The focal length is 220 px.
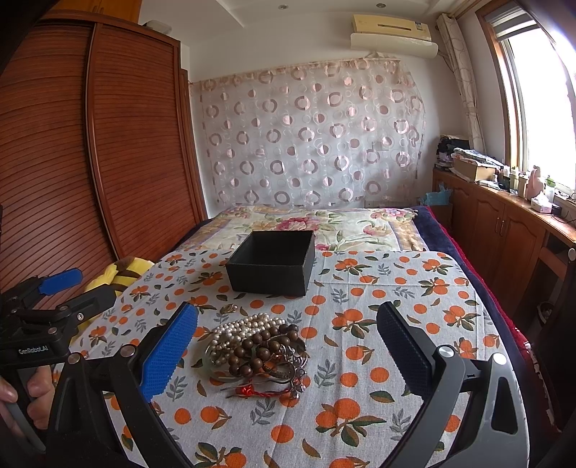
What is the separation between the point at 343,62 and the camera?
154.5cm

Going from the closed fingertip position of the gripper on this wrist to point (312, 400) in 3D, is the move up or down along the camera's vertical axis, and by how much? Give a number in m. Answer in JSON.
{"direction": "down", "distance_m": 0.125}

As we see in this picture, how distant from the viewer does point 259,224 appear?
1.377 metres

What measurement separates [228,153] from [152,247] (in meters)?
1.482

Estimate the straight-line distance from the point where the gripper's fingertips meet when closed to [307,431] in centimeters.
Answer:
14.4

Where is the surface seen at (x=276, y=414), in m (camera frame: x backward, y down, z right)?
(-0.172, 0.171, -0.010)

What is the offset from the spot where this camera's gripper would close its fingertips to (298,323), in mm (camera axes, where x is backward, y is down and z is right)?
(-161, 73, 15)

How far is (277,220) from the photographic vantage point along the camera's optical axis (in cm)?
142.4

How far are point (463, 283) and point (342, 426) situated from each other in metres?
0.311

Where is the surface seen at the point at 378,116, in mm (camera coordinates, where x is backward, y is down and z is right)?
(-1718, -1197, 866)

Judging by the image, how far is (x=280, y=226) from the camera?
4.361 ft

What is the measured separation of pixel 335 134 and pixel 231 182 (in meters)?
1.191

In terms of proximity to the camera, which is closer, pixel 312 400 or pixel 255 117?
pixel 312 400

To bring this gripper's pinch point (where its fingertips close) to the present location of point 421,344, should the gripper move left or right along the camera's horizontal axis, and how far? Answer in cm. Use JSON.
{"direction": "right", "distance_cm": 5.0}

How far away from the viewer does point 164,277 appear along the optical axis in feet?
1.423

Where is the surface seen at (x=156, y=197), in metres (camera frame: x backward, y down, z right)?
(-1.051, -0.250, -0.718)

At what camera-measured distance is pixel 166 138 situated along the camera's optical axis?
107.3 cm

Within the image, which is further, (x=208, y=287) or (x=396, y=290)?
(x=208, y=287)

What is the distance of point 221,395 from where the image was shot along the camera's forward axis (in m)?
0.194

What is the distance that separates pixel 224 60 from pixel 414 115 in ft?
6.670

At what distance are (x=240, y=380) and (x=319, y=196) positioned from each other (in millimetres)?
2119

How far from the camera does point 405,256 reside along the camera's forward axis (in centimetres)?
39.8

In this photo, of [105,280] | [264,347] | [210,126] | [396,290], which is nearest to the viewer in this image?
[264,347]

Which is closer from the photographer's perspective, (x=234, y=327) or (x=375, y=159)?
(x=234, y=327)

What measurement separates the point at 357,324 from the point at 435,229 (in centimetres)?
108.1

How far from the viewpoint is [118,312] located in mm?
324

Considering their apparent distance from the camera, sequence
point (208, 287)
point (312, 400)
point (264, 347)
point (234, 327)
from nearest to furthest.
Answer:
point (312, 400) → point (264, 347) → point (234, 327) → point (208, 287)
